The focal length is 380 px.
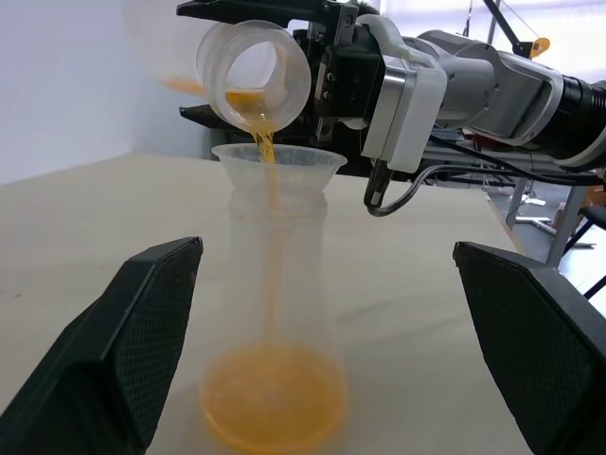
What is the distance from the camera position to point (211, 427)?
0.205m

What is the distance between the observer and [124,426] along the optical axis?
63 mm

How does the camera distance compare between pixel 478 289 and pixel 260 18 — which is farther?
pixel 260 18

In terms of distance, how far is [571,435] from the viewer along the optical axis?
0.061 meters

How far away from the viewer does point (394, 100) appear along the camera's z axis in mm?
176

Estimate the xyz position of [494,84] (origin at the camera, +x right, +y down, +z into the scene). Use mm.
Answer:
(128, -96, 247)

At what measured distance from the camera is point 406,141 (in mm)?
183

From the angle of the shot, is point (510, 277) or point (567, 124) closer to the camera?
point (510, 277)

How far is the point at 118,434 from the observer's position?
2.49 inches

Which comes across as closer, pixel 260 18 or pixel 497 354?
pixel 497 354

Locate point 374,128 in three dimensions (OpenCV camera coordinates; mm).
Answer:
(35, -49, 183)

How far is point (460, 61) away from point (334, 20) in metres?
0.099

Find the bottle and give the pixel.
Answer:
(276,314)

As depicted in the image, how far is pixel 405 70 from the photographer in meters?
0.173

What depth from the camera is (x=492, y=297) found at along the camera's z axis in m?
0.083

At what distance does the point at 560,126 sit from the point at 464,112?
78 mm

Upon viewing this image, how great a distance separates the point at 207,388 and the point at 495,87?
27.2 cm

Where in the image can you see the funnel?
[280,161]

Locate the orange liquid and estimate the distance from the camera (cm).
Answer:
(273,412), 21.7 cm

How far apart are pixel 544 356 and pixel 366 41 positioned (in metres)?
0.169
